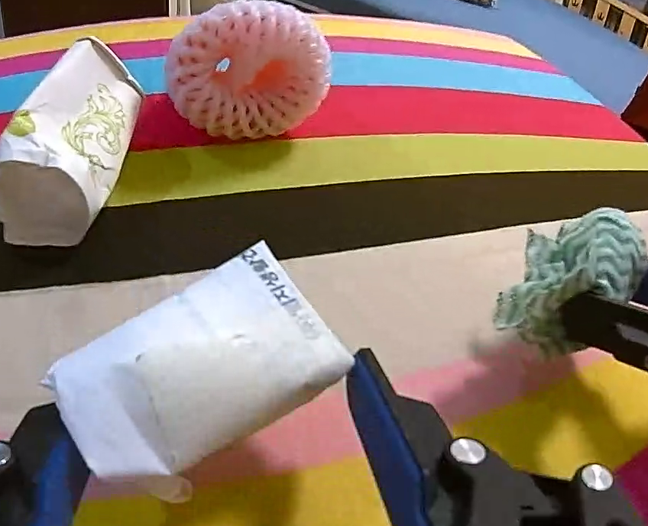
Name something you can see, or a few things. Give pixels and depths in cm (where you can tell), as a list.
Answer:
- white tissue pack (211,362): 9.6 cm
- pink foam fruit net (249,79)
- crushed paper cup (66,148): 15.3 cm

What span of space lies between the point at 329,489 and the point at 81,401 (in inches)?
3.08

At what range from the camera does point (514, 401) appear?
0.522 ft

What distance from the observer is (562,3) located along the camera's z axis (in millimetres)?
2571

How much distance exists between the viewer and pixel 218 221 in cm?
19.4

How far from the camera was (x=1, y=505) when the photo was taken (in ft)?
0.185

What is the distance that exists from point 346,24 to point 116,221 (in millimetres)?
338

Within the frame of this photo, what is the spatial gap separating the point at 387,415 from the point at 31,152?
0.142m

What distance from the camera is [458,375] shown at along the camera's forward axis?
0.163 meters

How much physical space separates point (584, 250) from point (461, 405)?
6.8 centimetres

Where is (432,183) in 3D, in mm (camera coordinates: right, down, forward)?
(58, -41, 242)

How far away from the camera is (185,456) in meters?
0.088

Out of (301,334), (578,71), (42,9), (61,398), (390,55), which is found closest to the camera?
(61,398)

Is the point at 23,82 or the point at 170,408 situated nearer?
the point at 170,408

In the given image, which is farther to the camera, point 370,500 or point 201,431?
point 370,500

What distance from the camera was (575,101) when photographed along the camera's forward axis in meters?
0.406

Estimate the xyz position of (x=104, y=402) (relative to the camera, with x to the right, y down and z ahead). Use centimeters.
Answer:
(-4.2, 2.8, 8.2)

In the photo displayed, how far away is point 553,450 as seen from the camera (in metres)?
0.148
